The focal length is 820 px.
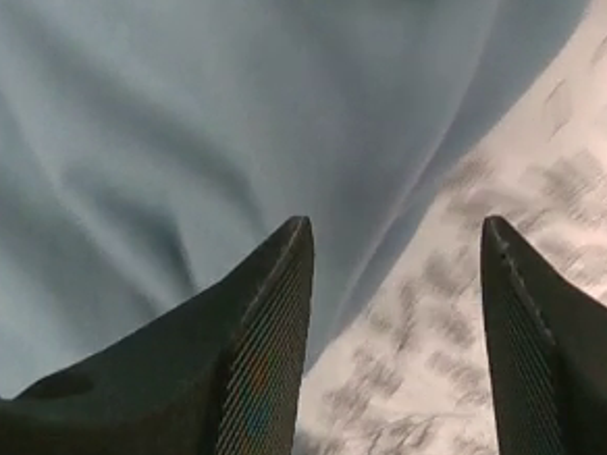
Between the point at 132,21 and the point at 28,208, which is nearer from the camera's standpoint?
the point at 132,21

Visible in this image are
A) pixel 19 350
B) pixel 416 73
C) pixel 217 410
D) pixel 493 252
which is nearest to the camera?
pixel 217 410

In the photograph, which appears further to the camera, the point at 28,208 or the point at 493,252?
the point at 28,208

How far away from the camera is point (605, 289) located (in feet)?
0.737

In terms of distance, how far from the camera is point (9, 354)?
0.282m

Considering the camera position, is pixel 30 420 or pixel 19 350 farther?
pixel 19 350

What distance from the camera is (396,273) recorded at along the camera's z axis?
244 millimetres

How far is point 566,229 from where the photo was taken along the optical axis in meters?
0.220

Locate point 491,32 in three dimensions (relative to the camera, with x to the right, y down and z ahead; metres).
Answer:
(0.047, -0.048, 0.196)

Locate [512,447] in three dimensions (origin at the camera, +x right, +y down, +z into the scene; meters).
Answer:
(0.027, 0.028, 0.106)

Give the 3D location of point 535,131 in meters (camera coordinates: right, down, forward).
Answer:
(0.062, -0.025, 0.211)

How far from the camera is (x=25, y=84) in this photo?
0.241 meters

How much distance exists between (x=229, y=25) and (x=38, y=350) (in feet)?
0.418

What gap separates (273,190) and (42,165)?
0.232 feet

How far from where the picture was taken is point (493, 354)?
12.6 centimetres

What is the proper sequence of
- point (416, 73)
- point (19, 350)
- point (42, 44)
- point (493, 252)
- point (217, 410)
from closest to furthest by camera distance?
1. point (217, 410)
2. point (493, 252)
3. point (416, 73)
4. point (42, 44)
5. point (19, 350)

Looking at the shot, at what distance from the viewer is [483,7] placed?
0.634 ft

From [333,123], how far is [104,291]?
0.095 metres

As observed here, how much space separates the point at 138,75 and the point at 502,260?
144 millimetres

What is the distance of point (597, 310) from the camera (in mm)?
97

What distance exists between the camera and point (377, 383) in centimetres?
26.4

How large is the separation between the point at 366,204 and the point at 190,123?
55 mm

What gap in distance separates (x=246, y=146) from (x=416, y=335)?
3.04 inches
